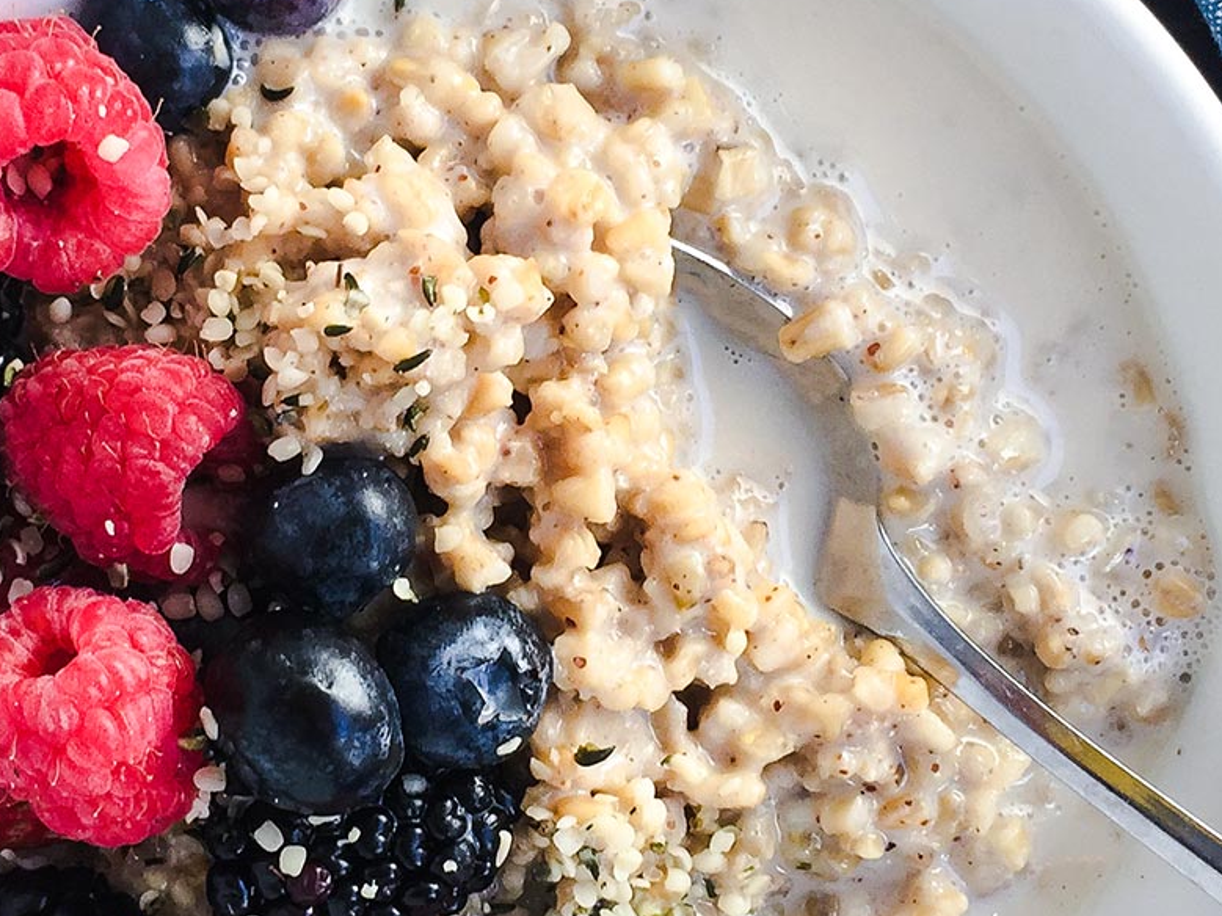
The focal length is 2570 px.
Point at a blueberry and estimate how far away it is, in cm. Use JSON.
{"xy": [305, 716], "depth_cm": 20.6}
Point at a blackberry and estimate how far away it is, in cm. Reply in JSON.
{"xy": [353, 868], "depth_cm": 21.4}
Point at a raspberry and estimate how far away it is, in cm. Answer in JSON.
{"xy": [36, 156], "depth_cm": 21.4}
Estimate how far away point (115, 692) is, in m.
0.20
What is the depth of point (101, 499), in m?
0.21
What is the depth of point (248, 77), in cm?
24.0
